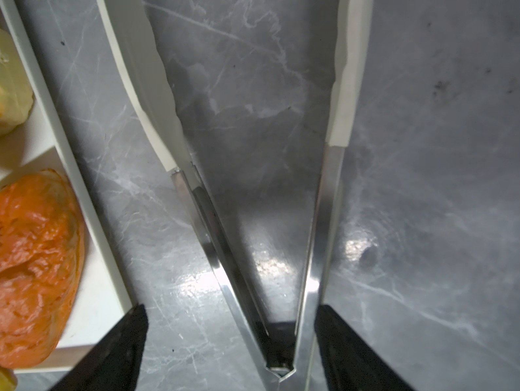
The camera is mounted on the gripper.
Which way should the camera turn, right or left, for the glossy fake bread at column 1, row 286 to leave the frame before whatever is at the centre of the current view does?
[A] right
[B] left
A
If I poke the glossy fake bread at column 1, row 286 on its right side, will it slide toward the centre of the photo?
[A] yes
[B] no
B
Laying a cloth over one half of the frame, right or left, which half leaves the part of the white tray at column 36, row 148 uncovered?
[A] left
[B] right
B
